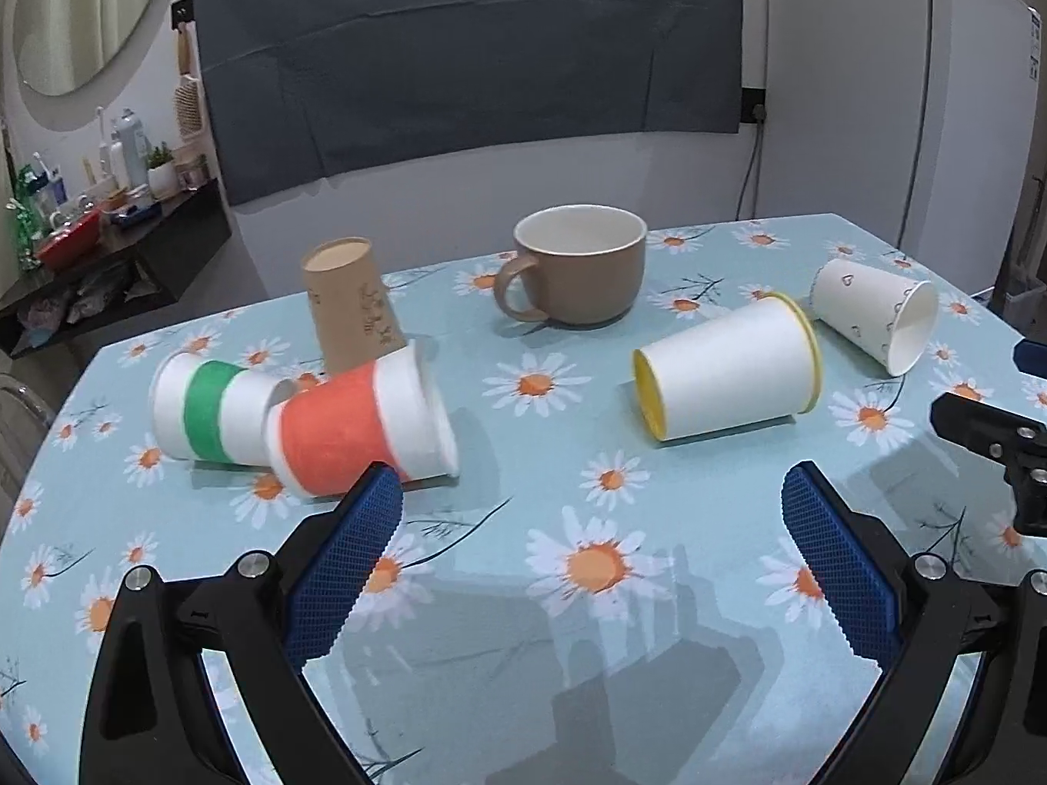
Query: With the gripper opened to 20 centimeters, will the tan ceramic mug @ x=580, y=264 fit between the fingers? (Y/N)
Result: Y
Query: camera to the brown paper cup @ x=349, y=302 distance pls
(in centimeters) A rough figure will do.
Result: 28 centimeters
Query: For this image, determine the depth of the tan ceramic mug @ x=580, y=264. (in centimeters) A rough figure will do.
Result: 31 centimeters
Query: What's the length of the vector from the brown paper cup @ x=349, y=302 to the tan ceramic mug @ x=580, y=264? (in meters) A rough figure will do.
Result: 0.16 meters
